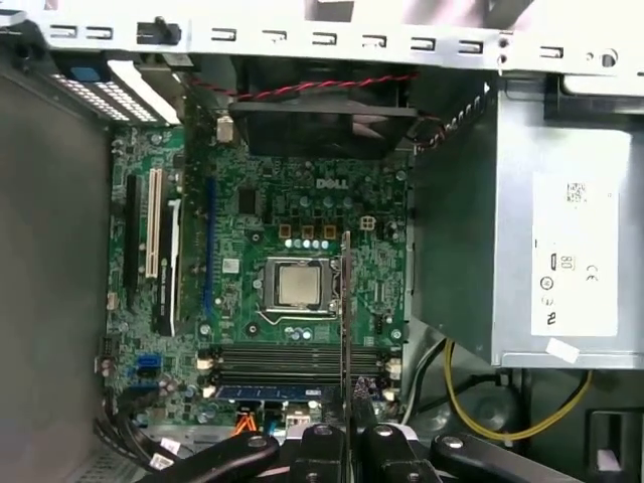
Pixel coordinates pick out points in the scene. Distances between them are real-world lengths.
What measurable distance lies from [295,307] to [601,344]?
206 millimetres

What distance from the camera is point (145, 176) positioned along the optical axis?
0.327 meters

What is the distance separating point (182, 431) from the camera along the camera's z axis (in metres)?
0.324

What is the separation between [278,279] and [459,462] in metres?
0.236

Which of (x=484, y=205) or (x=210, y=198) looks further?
(x=210, y=198)

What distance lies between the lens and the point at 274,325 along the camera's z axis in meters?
0.329

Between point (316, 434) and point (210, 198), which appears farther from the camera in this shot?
point (210, 198)

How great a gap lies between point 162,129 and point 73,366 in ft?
0.641

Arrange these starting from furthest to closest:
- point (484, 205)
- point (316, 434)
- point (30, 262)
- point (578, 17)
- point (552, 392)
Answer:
point (578, 17)
point (552, 392)
point (30, 262)
point (484, 205)
point (316, 434)

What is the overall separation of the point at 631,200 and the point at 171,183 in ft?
1.003

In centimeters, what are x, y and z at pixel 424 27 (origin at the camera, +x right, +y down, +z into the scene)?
(4.6, -9.8, 17.6)

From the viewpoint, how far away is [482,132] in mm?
210

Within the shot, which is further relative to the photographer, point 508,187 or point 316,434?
point 508,187

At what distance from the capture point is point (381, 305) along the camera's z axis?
1.093ft

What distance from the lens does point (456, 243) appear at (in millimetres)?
244

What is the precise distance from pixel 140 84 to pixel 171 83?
0.068ft

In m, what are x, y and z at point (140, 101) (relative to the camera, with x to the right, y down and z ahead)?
(-0.124, -0.101, 0.273)

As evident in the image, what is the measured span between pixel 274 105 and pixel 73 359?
0.238 metres

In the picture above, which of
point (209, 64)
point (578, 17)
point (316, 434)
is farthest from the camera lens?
point (578, 17)

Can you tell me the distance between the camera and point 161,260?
258 millimetres

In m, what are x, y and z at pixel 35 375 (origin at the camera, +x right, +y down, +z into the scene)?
(-0.180, 0.081, 0.249)

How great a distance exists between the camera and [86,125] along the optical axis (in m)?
0.296

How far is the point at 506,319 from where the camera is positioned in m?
0.192
